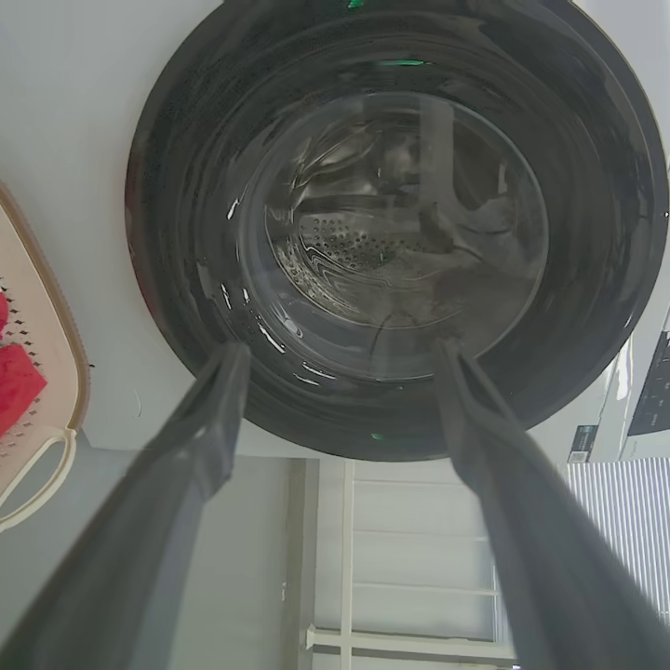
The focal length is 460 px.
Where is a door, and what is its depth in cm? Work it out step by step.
Pixel: (605, 206)
Opposite edges: (127, 230), (665, 230)
Apparent size = 665 − 127 = 538 px
Real size ≈ 48.0 cm
Depth = focal length × real size / apparent size = 460 × 48.0 / 538 = 41.0 cm
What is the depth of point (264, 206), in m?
0.47
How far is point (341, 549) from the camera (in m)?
2.03
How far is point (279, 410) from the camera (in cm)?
52.3
